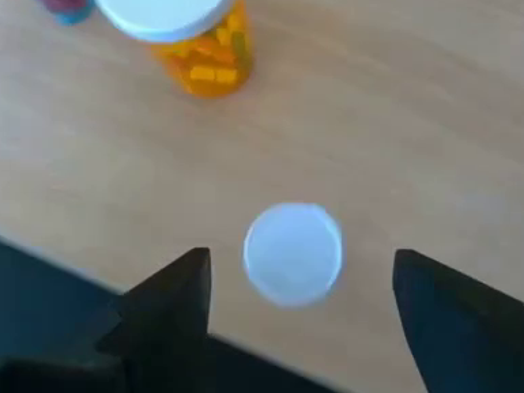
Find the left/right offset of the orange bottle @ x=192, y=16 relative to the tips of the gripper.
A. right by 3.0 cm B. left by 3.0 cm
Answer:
B.
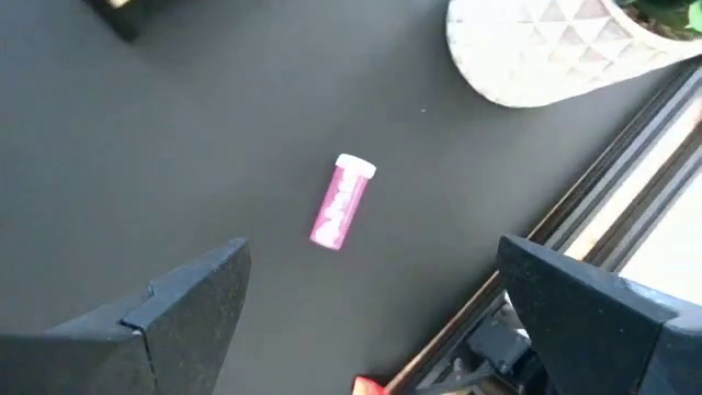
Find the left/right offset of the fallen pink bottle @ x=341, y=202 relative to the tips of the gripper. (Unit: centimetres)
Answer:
left by 1.6 cm
